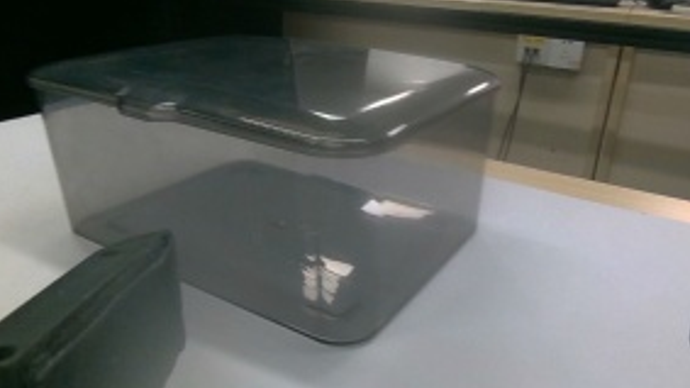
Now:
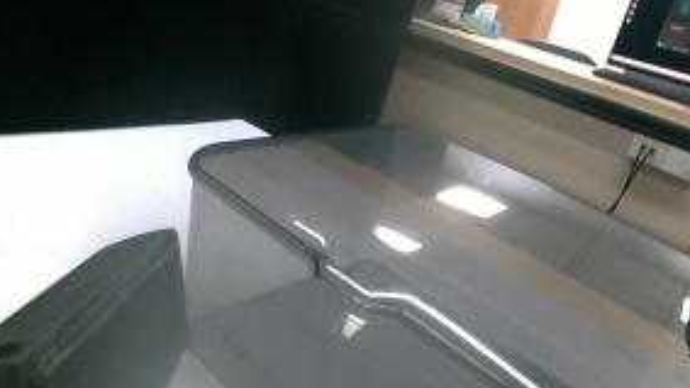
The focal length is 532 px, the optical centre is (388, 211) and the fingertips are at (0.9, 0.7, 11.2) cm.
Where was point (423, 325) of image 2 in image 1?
[190, 112]
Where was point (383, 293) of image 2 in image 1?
[162, 103]
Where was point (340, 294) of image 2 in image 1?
[138, 117]
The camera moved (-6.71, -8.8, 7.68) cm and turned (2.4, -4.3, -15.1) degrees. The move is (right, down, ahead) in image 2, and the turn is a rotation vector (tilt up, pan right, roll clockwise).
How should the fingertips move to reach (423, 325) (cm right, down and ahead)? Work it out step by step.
Match in image 1: (190, 112)
Lens distortion: small
With the camera's turn undone = (190, 112) rotated by (-2.4, 4.3, 15.1) degrees = (264, 95)
Parallax in y = 95 − 325 = -230 px
Pixels from centre = 95 − 211 = -116 px
Depth = (focal length × move down − pixels from centre × move ahead) ÷ parallax = (532 × (-8.8) − (-116) × 7.68) ÷ (-230) = (-4681.6 − (-890.88)) ÷ (-230) = -3790.72 ÷ (-230) = 16.5 cm
Right of the camera = (x − centre x) × depth ÷ focal length = (423 − 388) × 16.5 ÷ 532 = 1.1 cm
Down from the camera = (y − centre y) × depth ÷ focal length = (325 − 211) × 16.5 ÷ 532 = 3.5 cm
Offset = (right, down, depth) − fingertips = (1.1, 3.5, 16.5) − (0.9, 0.7, 11.2) = (0.2, 2.8, 5.3) cm
Between the fingers? no
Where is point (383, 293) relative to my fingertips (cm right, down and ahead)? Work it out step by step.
Match in image 1: (162, 103)
Lens distortion: small
With the camera's turn undone = (162, 103) rotated by (-2.4, 4.3, 15.1) degrees = (241, 80)
Parallax in y = 80 − 293 = -213 px
Pixels from centre = 80 − 211 = -131 px
Depth = (focal length × move down − pixels from centre × move ahead) ÷ parallax = (532 × (-8.8) − (-131) × 7.68) ÷ (-213) = (-4681.6 − (-1006.08)) ÷ (-213) = -3675.52 ÷ (-213) = 17.3 cm
Right of the camera = (x − centre x) × depth ÷ focal length = (383 − 388) × 17.3 ÷ 532 = -0.2 cm
Down from the camera = (y − centre y) × depth ÷ focal length = (293 − 211) × 17.3 ÷ 532 = 2.7 cm
Offset = (right, down, depth) − fingertips = (-0.2, 2.7, 17.3) − (0.9, 0.7, 11.2) = (-1.1, 2.0, 6.1) cm
Between the fingers? no
